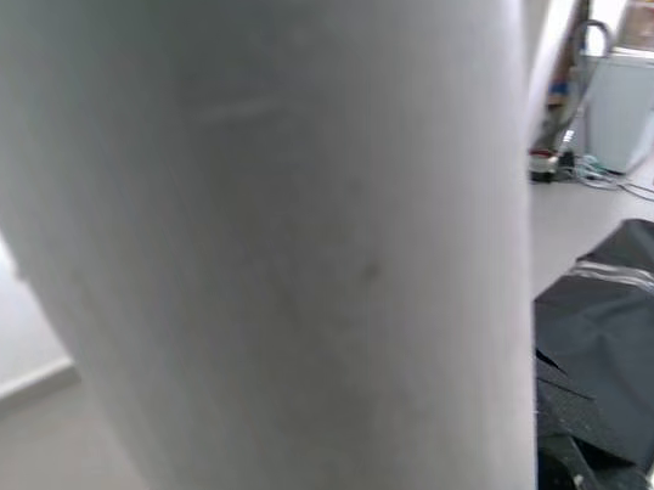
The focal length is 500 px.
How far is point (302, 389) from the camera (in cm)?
5.4
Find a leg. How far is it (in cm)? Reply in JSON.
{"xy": [280, 296], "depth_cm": 5.0}
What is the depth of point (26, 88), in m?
0.045
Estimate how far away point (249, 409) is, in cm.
5.6
